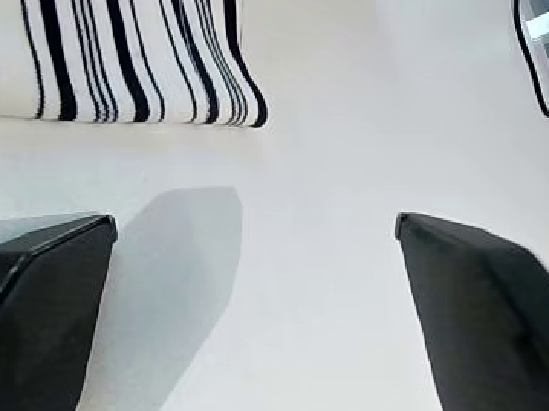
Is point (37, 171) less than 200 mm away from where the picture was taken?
yes

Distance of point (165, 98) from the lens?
122 mm

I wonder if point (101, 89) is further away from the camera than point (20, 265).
yes

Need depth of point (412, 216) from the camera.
100 mm

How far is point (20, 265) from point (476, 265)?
67 mm

